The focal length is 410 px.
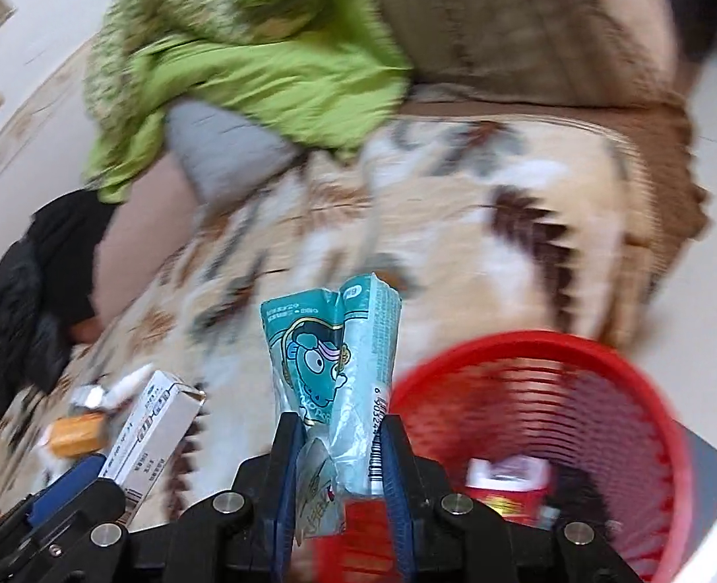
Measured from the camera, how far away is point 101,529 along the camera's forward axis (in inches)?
2.32

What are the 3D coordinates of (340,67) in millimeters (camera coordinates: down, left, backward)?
(-408, 27, -658)

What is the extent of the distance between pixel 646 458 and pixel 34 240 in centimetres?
119.2

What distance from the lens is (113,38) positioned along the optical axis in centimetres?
67.3

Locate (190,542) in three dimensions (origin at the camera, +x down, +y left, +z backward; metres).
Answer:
(0.046, 0.031, -0.060)

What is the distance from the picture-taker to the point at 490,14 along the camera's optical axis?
0.389 m

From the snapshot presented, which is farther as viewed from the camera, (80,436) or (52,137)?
(52,137)

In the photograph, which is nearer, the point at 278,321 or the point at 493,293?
the point at 278,321

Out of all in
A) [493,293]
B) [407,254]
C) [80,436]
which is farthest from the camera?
[80,436]

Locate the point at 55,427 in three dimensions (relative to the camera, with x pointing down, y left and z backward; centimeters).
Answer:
(19.0, 43.9, -44.2)

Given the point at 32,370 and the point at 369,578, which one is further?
the point at 32,370

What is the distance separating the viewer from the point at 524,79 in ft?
1.344

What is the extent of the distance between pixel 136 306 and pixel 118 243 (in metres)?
0.172

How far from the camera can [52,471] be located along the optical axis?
41.6 cm

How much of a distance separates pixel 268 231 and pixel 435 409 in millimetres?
398

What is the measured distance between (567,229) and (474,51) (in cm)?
31.9

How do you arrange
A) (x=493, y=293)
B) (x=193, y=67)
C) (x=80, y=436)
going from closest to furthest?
(x=493, y=293) < (x=80, y=436) < (x=193, y=67)

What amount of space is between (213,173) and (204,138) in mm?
84

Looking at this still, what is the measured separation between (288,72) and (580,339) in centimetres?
66.6

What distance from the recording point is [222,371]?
0.390 m

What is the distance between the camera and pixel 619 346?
0.362 m

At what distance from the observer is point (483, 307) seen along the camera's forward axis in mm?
290

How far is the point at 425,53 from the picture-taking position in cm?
57.0
